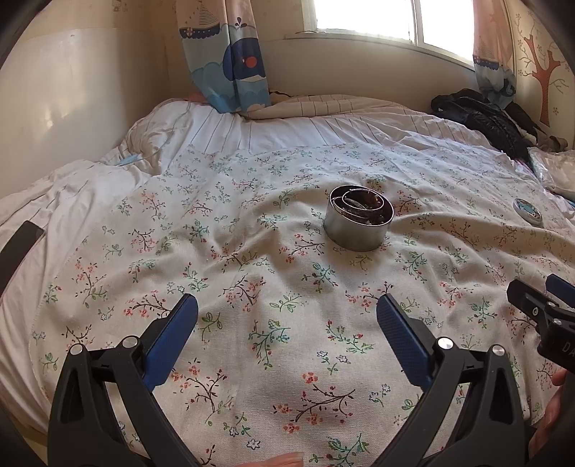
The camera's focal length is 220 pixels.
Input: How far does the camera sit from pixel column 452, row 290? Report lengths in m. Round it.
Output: It's roughly 0.21 metres from the lens.
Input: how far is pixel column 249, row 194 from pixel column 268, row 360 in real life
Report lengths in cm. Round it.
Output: Around 33 centimetres, point to point.
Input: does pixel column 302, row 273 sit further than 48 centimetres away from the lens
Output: No
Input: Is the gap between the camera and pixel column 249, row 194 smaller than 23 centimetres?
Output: No
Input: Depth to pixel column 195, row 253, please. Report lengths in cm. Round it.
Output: About 31 centimetres.
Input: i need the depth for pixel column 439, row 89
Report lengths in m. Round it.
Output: Approximately 0.85 metres.
